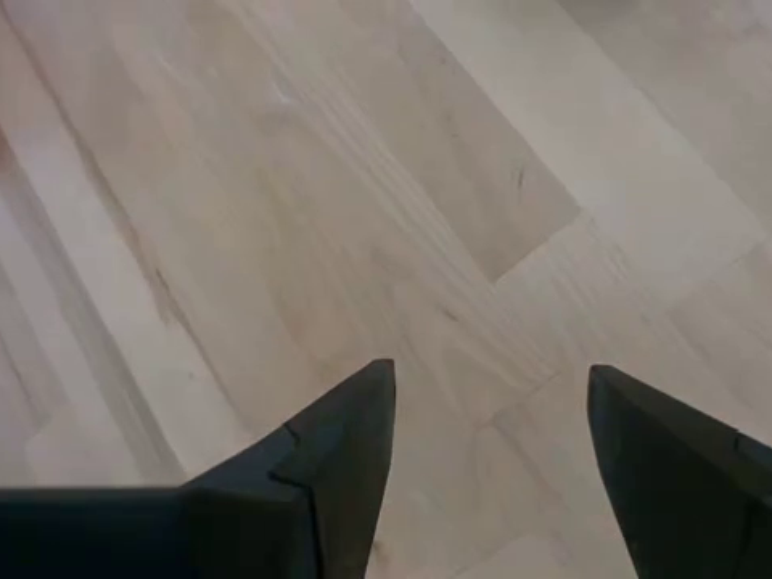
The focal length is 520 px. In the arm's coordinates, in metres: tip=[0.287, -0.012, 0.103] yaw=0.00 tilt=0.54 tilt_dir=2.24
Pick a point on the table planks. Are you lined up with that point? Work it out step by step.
Table planks: at (462, 211)
Spot straight below the gripper: (566, 352)
Gap right in the picture: about -0.044 m
Gap up in the picture: about 0.060 m
Picture right, in the arm's axes = (cos(yaw), sin(yaw)) = (cos(0.00), sin(0.00)) = (1.000, 0.000)
Picture up, in the arm's axes = (-sin(yaw), cos(yaw)) = (0.000, 1.000)
Move = gap right * picture right + gap up * picture up = -0.044 * (1.000, 0.000) + 0.060 * (0.000, 1.000) = (-0.044, 0.060) m
New position = tip + move = (0.287, -0.012) + (-0.044, 0.060) = (0.243, 0.048) m
Distance to move = sqrt((-0.044)^2 + 0.060^2) = 0.074 m
Lined up (within 0.02 m)? 0.074 >= 0.02, so no
